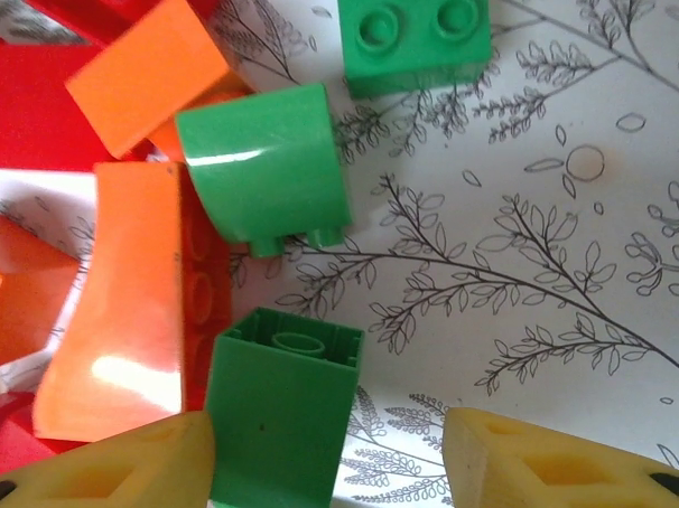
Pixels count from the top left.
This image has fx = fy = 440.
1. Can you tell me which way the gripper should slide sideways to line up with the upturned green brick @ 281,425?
left
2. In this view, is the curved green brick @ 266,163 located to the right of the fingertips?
No
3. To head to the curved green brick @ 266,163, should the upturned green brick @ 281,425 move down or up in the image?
up
